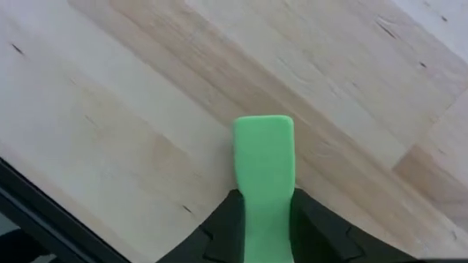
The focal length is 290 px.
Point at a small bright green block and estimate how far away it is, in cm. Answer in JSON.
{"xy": [264, 132], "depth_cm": 9.7}
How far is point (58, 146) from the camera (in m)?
0.115
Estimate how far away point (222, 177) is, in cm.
11.0
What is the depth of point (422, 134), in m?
0.100
